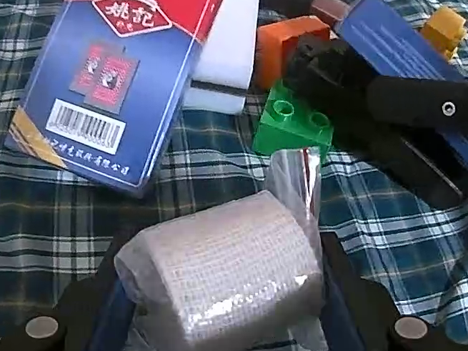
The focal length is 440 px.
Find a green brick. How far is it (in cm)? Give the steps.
Location: (291, 124)
Edge pixels: (261, 114), (332, 139)
Apparent size = √((332 - 261)² + (139 - 114)²) = 75 px
True size ≈ 3.1 cm
Depth = focal length · true size / apparent size = 440 · 3.1 / 75 = 18.2 cm
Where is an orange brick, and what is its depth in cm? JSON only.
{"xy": [279, 37], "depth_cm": 19.9}
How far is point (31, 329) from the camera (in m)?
0.072
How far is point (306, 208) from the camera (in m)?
0.109
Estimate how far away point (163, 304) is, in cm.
8.9
